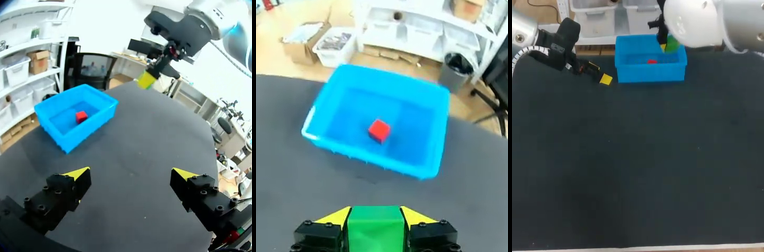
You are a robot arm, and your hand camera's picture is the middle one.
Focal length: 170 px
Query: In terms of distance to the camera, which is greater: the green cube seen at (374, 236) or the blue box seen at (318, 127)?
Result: It's the blue box.
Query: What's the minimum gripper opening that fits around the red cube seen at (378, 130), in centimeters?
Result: About 3.5 cm, judging by the image.
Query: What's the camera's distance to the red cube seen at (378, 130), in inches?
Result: 11.3 in or so.
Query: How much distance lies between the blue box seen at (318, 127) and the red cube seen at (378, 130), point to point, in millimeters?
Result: It's about 112 mm.
